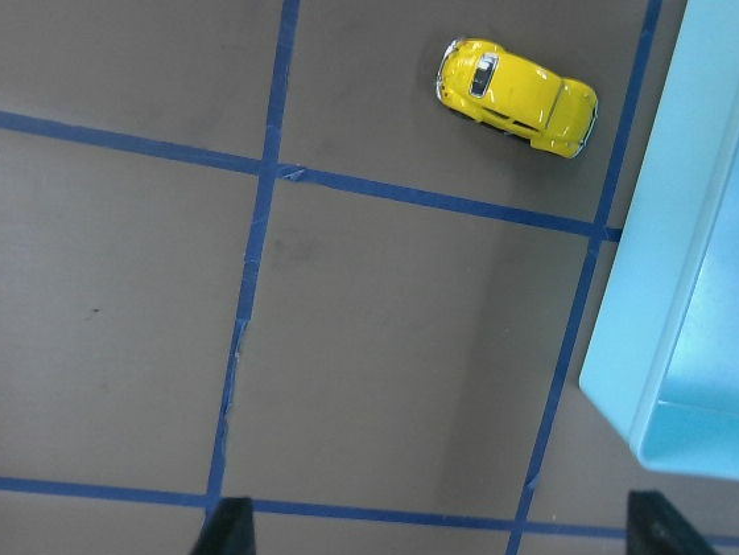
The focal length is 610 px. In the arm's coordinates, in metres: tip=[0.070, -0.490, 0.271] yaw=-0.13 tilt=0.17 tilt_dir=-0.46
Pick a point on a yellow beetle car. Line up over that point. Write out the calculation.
Yellow beetle car: at (488, 83)
Spot straight below the gripper: (345, 306)
Gap right in the image ~ 0.089 m
Gap up in the image ~ 0.142 m
Image right, in the arm's axes = (cos(yaw), sin(yaw)) = (cos(-0.13), sin(-0.13)) = (0.992, -0.130)
Image up, in the arm's axes = (-sin(yaw), cos(yaw)) = (0.130, 0.992)
Move = gap right * image right + gap up * image up = 0.089 * (0.992, -0.130) + 0.142 * (0.130, 0.992) = (0.107, 0.129) m
New position = tip + move = (0.070, -0.490) + (0.107, 0.129) = (0.177, -0.361) m
Length of the move = sqrt(0.107**2 + 0.129**2) = 0.168 m
Lined up already (within 0.02 m)? 0.168 >= 0.02, so no
